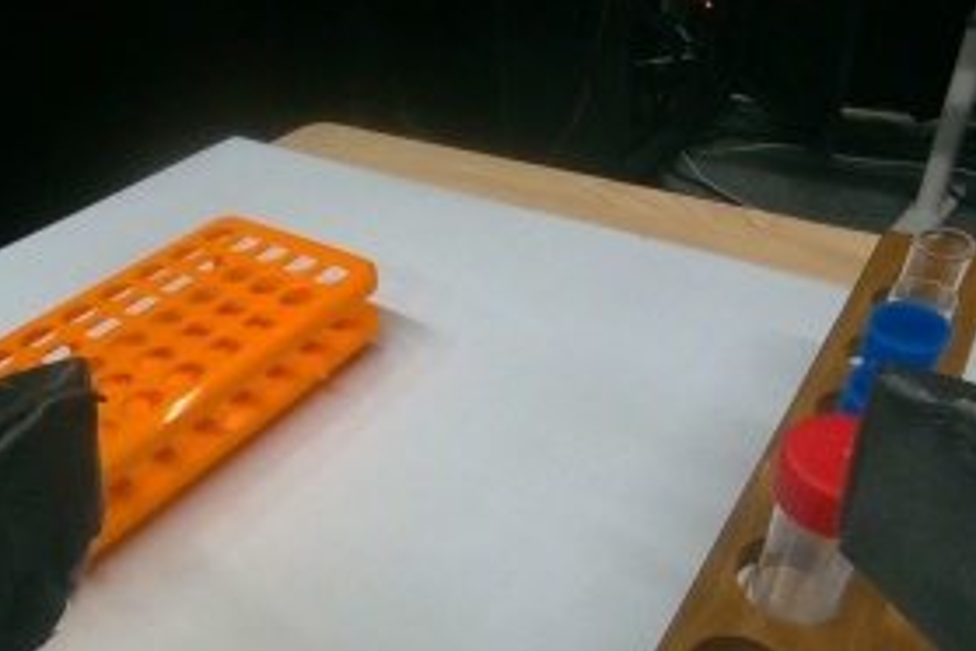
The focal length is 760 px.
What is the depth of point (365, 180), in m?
0.572
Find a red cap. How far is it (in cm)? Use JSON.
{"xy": [820, 439], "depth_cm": 13.5}
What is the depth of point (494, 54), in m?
1.560
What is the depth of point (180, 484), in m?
0.318
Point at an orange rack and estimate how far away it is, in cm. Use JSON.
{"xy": [225, 323], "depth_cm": 35.0}
